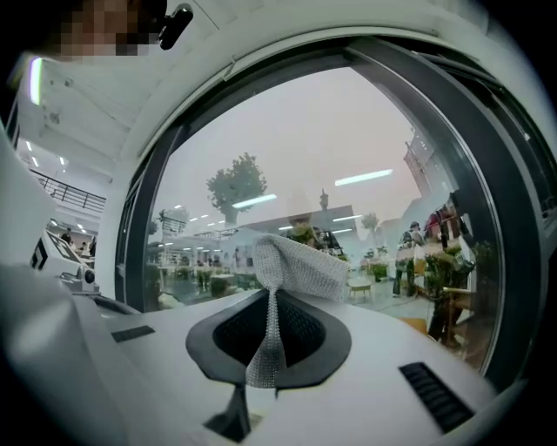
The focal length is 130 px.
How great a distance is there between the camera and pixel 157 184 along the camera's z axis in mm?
795

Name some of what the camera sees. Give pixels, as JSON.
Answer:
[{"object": "glass", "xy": [286, 157]}]

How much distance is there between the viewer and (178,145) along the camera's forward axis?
97.3cm

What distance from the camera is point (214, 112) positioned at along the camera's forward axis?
95.1cm

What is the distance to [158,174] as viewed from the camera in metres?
0.808

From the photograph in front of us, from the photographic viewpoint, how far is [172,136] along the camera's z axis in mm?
904
